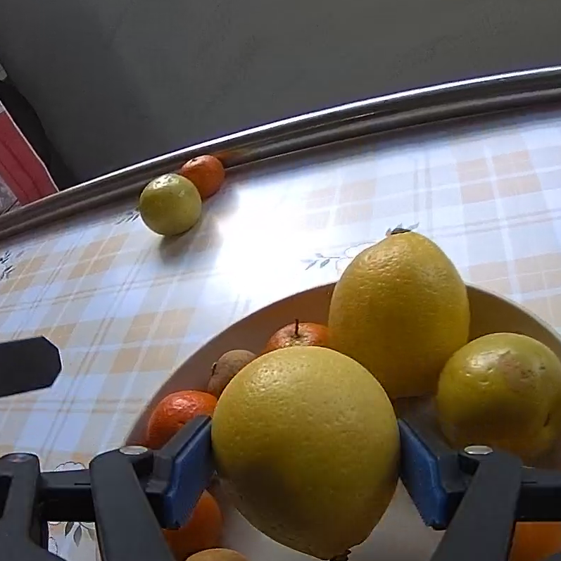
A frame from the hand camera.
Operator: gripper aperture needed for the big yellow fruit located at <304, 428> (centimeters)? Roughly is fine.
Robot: To fit around the big yellow fruit located at <304, 428>, the fingers should spread 5 cm.
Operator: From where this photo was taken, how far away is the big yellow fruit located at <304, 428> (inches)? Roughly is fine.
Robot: Looking through the camera, the big yellow fruit located at <304, 428> is about 4 in away.
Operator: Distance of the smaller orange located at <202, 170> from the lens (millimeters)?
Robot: From where the picture was taken, the smaller orange located at <202, 170> is about 408 mm away.
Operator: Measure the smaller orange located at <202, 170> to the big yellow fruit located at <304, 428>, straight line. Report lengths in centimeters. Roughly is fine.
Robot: distance from the smaller orange located at <202, 170> to the big yellow fruit located at <304, 428> is roughly 33 cm
